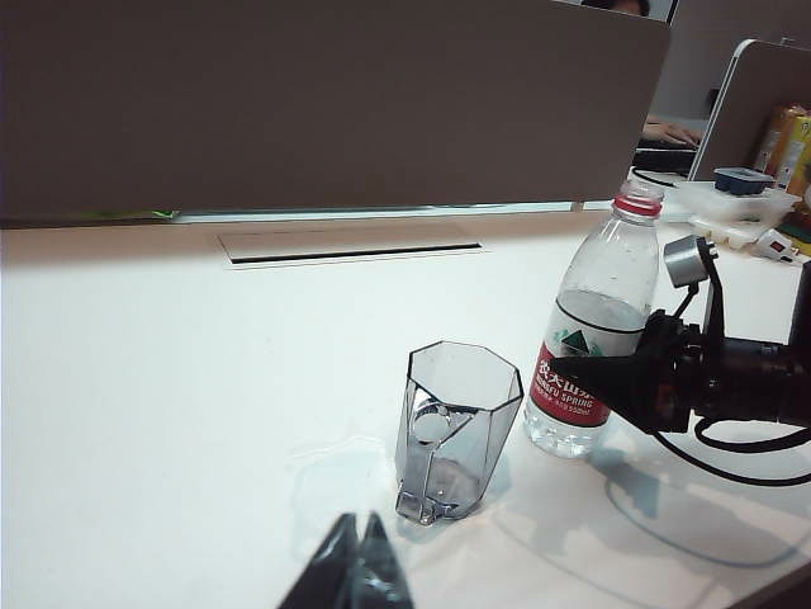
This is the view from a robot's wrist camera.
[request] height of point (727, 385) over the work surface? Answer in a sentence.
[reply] It's 12.5 cm up.
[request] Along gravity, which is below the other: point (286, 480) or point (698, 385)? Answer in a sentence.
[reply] Point (286, 480) is lower.
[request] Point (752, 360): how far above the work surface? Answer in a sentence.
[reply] It's 14.2 cm up.
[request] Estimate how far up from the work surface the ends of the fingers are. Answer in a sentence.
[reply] The drop is 24.3 cm.
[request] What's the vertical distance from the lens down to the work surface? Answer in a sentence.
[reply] It's 32.1 cm up.
